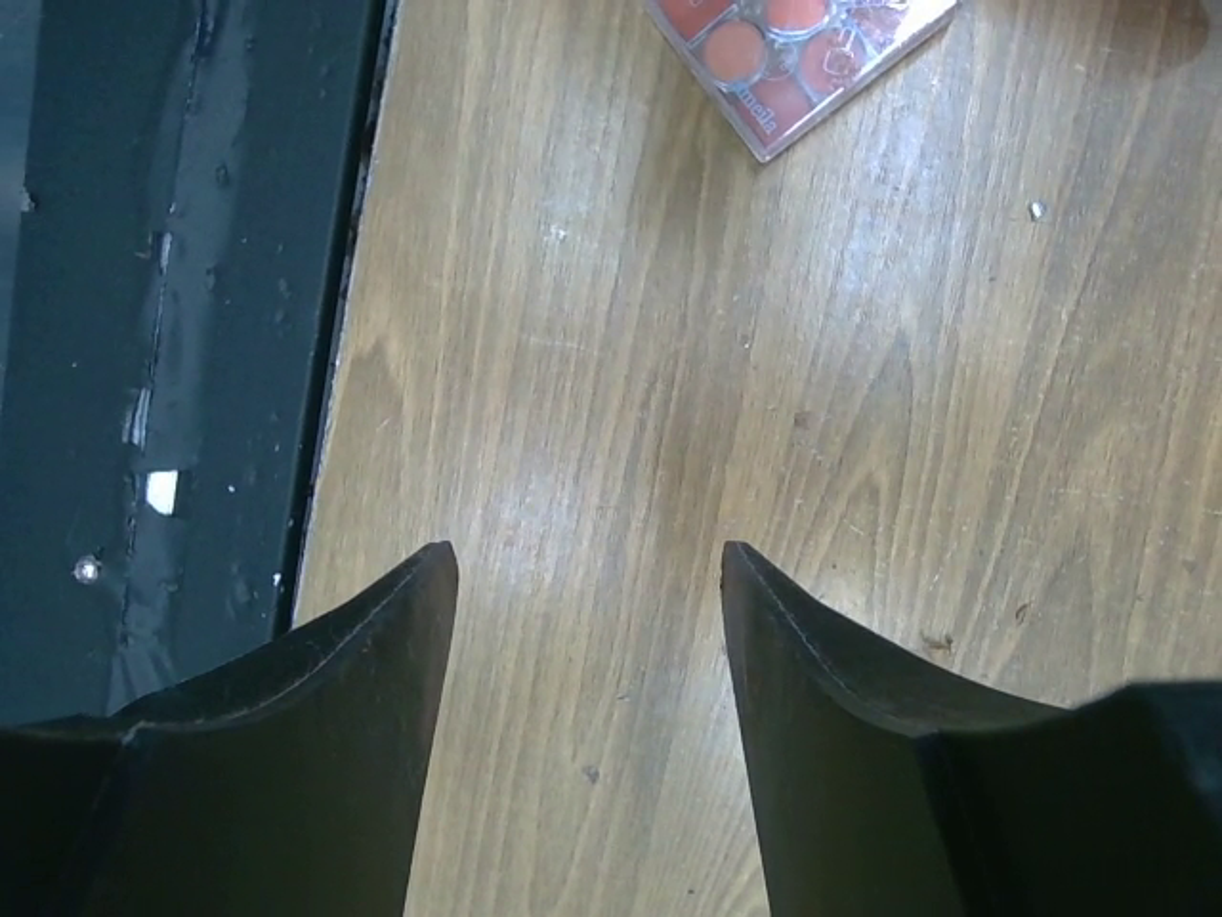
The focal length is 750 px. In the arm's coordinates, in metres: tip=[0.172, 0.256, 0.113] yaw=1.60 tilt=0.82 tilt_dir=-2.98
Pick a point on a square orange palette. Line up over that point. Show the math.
Square orange palette: pixel (778, 62)
Where the gripper would land: (641, 502)
Gap right in the image ≈ 0.045 m
Gap up in the image ≈ 0.135 m
Image right, in the arm's axes = (cos(yaw), sin(yaw)) = (cos(1.60), sin(1.60)) = (-0.029, 1.000)
Image up, in the arm's axes = (-sin(yaw), cos(yaw)) = (-1.000, -0.029)
Move = gap right × image right + gap up × image up = 0.045 × (-0.029, 1.000) + 0.135 × (-1.000, -0.029) = (-0.136, 0.041) m
Goal = tip + move = (0.172, 0.256) + (-0.136, 0.041) = (0.036, 0.297) m
Distance to move = √((-0.136)² + 0.041²) = 0.142 m
Already lined up (within 0.02 m)? 0.142 ≥ 0.02, so no
